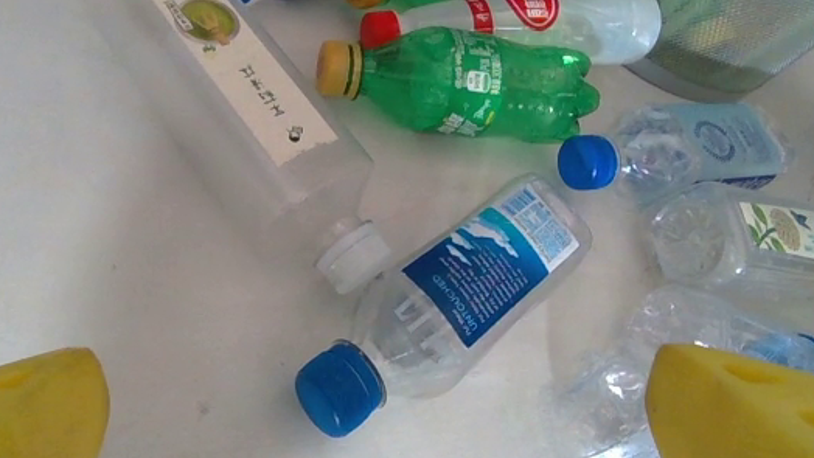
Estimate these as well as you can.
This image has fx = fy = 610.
### How far is the white bottle at x=429, y=319 from where the fingertips are, in millimeters? Leave out the unit.
151

### The gripper needs to line up with the white cap at x=359, y=253; what side-to-side move does that take, in millimeters? Leave out the unit. Count right as positive.
-5

### Robot, how far are your fingertips from the red cap at x=381, y=27, in millimeters? Leave out the unit.
292

### Find the depth of the white cap at x=359, y=253. I need it in millimeters. Leave out the unit.
261

